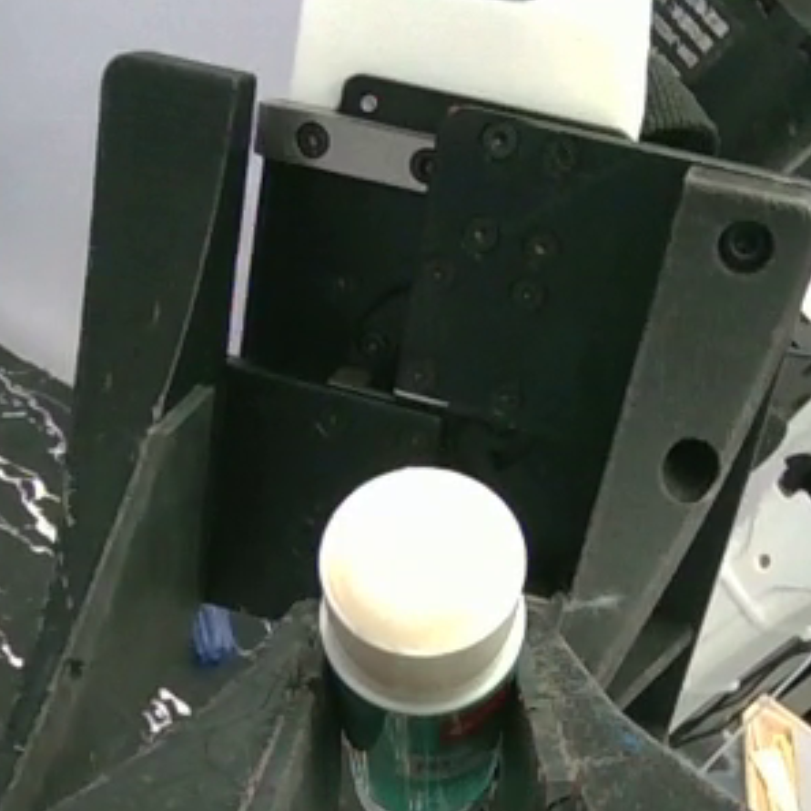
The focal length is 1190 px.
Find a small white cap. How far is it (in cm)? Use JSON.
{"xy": [424, 542], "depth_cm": 10.2}
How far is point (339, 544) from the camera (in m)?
0.102
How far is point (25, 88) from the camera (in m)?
0.745
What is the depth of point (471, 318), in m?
0.183
